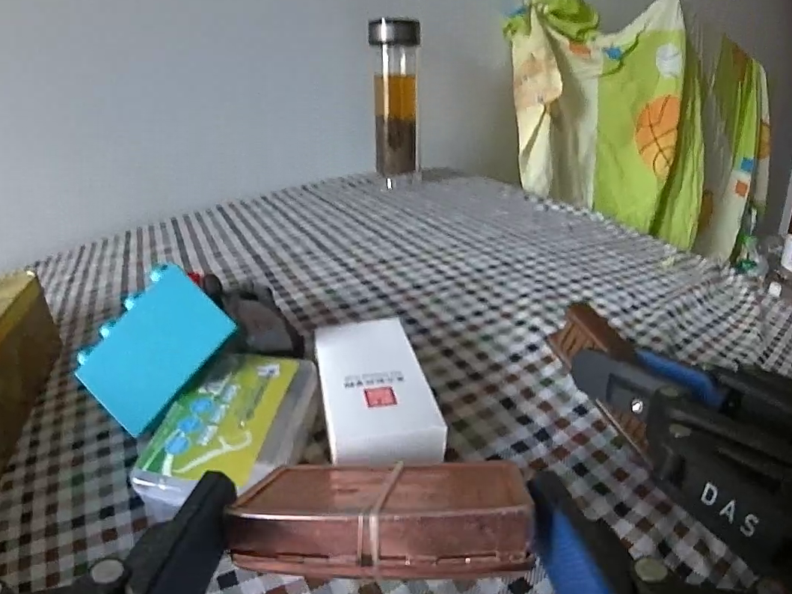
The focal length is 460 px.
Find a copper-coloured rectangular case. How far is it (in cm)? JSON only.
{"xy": [436, 519], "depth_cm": 9.2}
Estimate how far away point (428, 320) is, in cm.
26.5
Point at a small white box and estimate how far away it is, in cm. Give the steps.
Pixel: (382, 411)
Opposite edges: (323, 403), (429, 388)
Apparent size = √((429 − 323)² + (403 − 388)²) = 107 px
Real size ≈ 4.0 cm
Distance from the camera = focal length × real size / apparent size = 460 × 4.0 / 107 = 17.2 cm
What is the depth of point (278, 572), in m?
0.097
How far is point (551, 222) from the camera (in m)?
0.428
